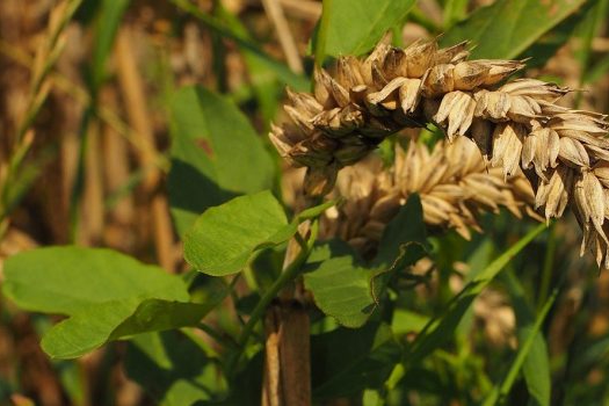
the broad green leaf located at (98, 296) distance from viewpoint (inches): 11.1
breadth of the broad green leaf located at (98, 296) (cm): 1.8
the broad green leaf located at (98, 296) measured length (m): 0.036
